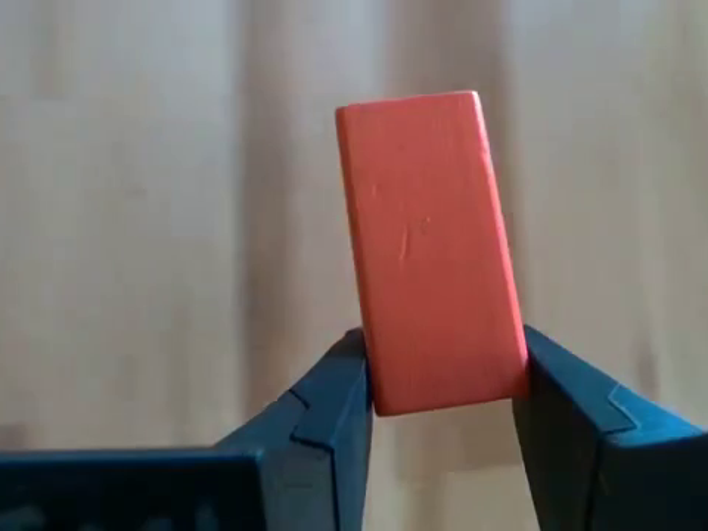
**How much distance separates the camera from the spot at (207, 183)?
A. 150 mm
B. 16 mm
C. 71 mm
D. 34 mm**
A

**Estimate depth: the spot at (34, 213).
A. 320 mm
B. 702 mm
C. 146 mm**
C

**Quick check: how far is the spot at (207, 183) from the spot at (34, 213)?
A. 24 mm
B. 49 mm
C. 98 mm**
B

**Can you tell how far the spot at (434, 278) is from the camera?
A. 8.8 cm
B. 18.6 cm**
A

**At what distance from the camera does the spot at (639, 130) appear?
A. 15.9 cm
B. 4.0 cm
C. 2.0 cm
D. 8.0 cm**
A

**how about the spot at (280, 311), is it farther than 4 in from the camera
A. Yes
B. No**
A

